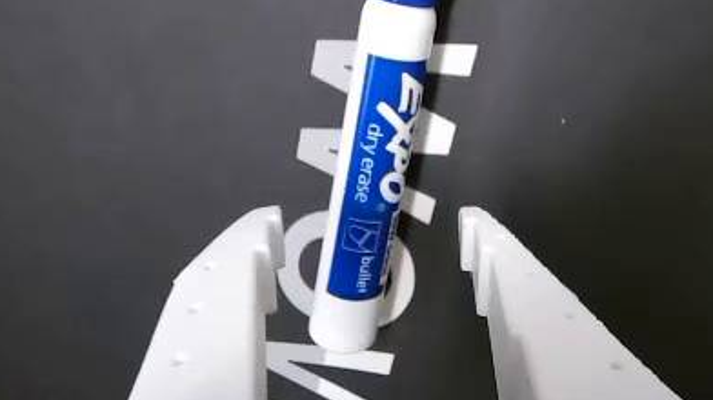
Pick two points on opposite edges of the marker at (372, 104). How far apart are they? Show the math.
Real size: about 1.6 cm
Opposite edges: (348, 101), (416, 112)
Size in the image = sqrt((416 - 348)^2 + (112 - 101)^2) = 69 px
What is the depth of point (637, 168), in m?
0.161
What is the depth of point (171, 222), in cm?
19.0
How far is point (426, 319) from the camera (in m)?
0.186
